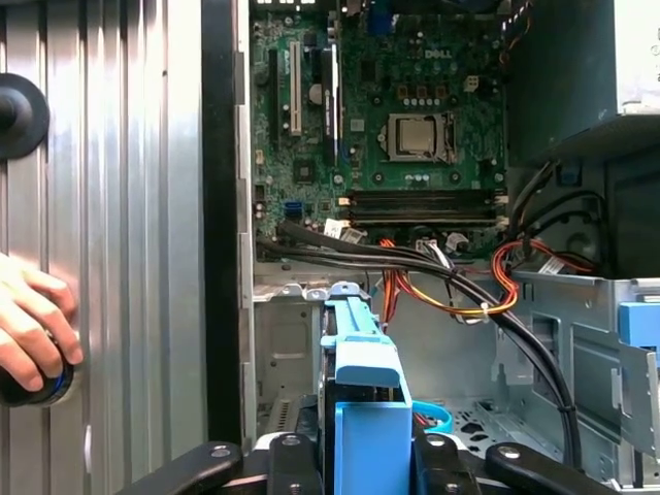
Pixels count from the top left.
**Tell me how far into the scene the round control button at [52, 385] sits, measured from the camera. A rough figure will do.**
37 centimetres

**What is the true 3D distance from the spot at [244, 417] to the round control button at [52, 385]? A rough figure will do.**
24 centimetres

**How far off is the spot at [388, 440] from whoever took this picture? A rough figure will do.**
11 centimetres

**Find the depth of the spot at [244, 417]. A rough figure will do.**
24 centimetres

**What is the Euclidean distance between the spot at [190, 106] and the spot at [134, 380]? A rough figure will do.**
28 centimetres

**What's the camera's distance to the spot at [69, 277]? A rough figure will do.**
40 centimetres

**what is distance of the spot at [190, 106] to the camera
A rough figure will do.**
41 centimetres

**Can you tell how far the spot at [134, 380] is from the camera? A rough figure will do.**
40 centimetres

